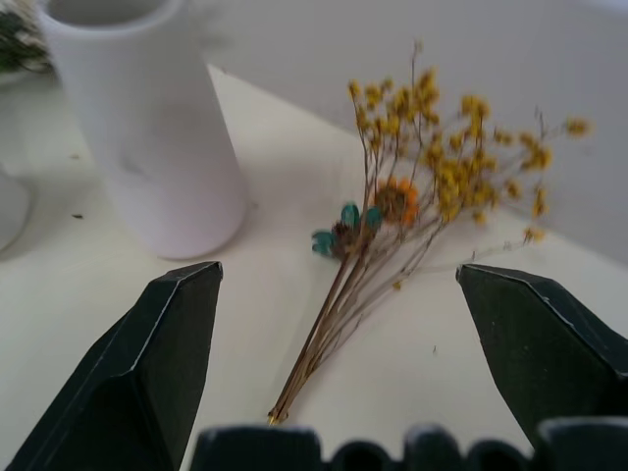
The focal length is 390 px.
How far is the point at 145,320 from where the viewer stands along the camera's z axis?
0.07m

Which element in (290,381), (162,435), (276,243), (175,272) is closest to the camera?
(162,435)

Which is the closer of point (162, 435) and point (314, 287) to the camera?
point (162, 435)

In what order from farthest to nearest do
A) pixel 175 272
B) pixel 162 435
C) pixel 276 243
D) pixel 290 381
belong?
pixel 276 243, pixel 290 381, pixel 175 272, pixel 162 435

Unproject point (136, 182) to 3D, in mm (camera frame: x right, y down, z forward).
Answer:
(-87, -27, 195)

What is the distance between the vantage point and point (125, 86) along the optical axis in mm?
159

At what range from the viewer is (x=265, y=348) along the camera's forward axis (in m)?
0.22

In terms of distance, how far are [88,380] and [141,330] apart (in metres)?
0.01

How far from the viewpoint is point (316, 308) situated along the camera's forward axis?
24.0cm

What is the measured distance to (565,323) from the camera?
0.07 metres

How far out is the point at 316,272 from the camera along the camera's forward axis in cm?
25.4

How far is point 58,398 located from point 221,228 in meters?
0.19

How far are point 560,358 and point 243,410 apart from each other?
0.17 meters

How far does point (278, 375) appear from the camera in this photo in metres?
0.21

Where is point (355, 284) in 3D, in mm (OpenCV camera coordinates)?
(29, 31, 245)

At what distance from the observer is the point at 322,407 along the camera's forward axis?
0.21m

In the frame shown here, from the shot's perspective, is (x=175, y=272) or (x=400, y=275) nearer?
(x=175, y=272)

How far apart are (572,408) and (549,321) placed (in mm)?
14

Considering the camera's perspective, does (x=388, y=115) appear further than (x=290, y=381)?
Yes

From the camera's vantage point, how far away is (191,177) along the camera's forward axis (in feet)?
0.67

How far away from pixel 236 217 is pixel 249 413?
0.12 meters

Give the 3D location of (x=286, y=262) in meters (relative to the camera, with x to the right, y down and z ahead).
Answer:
(-0.016, 0.018, 0.258)

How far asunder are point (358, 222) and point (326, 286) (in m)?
0.05
